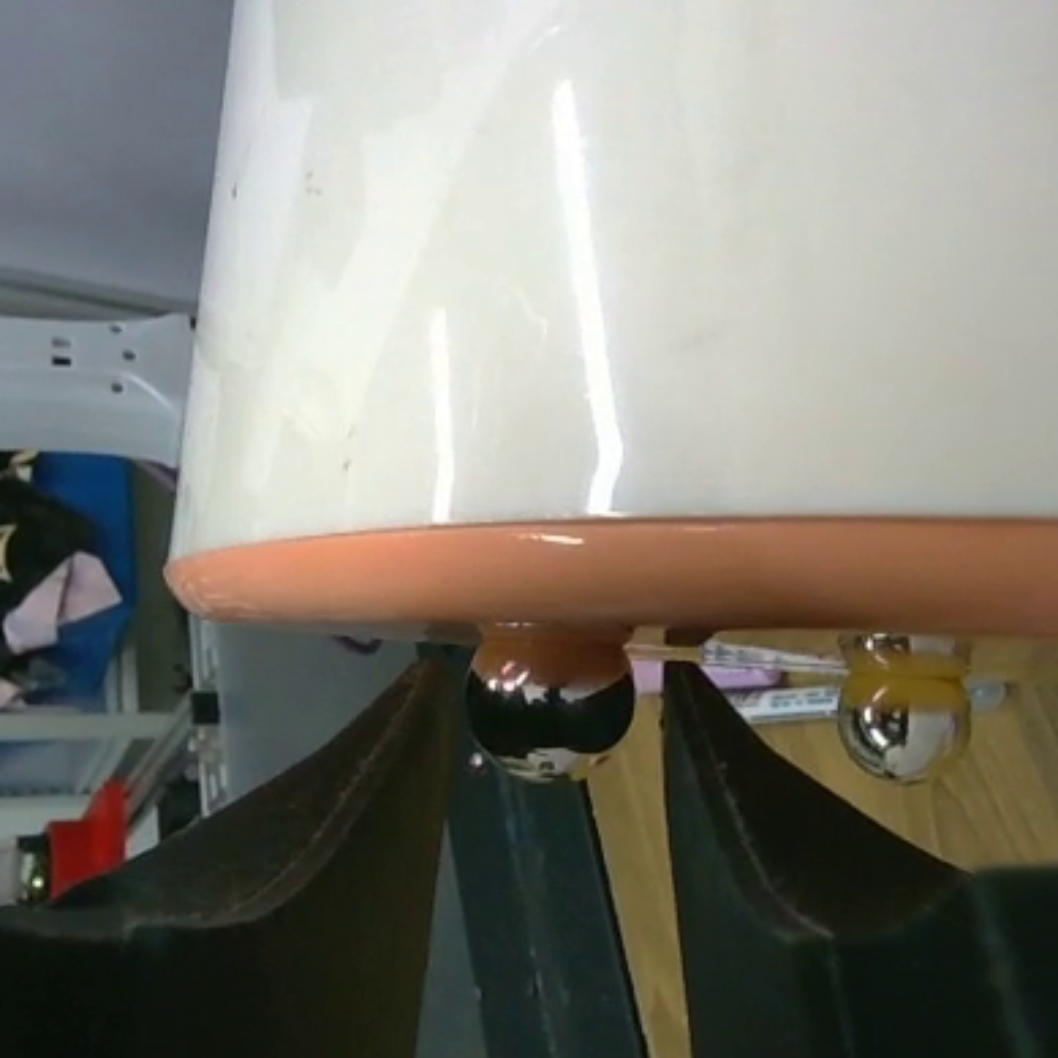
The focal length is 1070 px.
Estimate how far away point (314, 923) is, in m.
0.08
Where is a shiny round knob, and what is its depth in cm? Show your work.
Location: (550, 700)
Edge pixels: (466, 707), (635, 707)
Apparent size = 635 - 466 = 169 px
Physical size ≈ 2.3 cm
Distance from the camera = focal length · physical size / apparent size = 1070 · 2.3 / 169 = 14.6 cm
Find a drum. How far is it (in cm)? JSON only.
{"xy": [931, 276], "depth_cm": 7.4}
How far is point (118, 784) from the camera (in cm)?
117.5
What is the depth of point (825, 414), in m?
0.07
